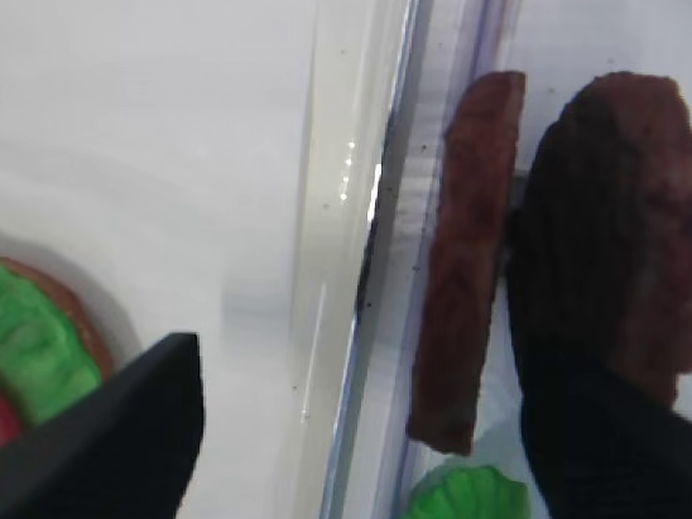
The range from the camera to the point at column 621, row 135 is 5 inches.
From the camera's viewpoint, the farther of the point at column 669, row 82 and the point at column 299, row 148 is the point at column 299, row 148.
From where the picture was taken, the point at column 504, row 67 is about 8 inches away.
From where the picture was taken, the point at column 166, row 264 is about 8 inches away.
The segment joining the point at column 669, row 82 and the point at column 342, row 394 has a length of 5 inches.
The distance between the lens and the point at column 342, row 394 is 8 inches.
